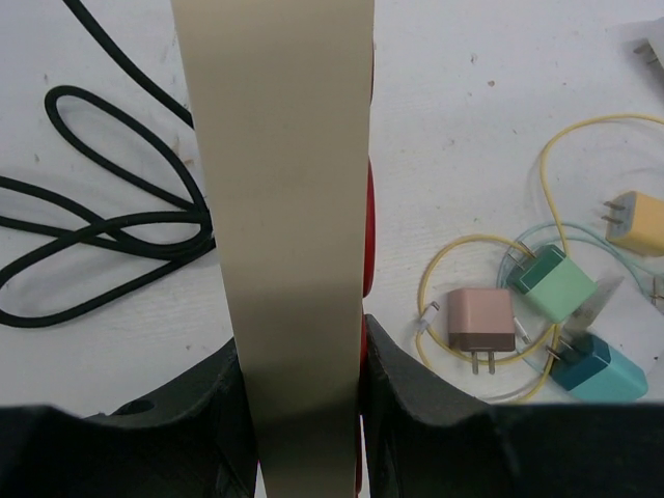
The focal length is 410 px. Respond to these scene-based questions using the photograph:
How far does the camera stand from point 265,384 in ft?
0.320

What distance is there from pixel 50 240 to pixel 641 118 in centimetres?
49.5

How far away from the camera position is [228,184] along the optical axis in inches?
2.73

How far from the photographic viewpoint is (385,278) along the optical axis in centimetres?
30.3

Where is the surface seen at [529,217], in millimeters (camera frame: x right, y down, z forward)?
(156, -29, 329)

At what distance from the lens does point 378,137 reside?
0.323m

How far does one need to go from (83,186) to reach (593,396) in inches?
15.35

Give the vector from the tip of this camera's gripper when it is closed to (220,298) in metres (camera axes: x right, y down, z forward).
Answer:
(-0.075, 0.008, 0.135)

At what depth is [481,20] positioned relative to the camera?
1.175 feet

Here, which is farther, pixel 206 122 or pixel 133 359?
pixel 133 359

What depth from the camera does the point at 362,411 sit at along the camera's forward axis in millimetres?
119

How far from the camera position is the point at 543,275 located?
28.5cm

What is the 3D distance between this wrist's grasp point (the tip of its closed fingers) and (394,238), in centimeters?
17.2

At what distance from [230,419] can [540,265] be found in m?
0.264

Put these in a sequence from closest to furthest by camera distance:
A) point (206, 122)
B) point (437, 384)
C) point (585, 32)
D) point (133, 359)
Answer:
point (206, 122) → point (437, 384) → point (133, 359) → point (585, 32)

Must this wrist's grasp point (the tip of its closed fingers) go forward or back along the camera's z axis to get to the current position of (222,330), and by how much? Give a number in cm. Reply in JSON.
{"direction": "forward", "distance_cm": 13.1}

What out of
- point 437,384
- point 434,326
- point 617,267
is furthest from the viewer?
point 617,267

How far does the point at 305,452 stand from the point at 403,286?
19.9 centimetres

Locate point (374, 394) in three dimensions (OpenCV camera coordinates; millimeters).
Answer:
(9, 35, 99)

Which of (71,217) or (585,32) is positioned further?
(585,32)

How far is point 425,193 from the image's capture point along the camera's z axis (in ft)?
1.049

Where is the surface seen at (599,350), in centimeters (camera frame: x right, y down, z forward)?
(17.9, 6.7, 27.5)

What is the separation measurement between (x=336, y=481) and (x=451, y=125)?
0.289m

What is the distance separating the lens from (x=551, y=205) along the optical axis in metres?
0.333

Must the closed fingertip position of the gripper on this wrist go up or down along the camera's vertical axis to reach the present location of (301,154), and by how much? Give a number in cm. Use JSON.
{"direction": "up", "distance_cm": 4.1}

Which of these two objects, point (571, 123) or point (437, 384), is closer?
point (437, 384)

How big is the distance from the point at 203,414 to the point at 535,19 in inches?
17.13
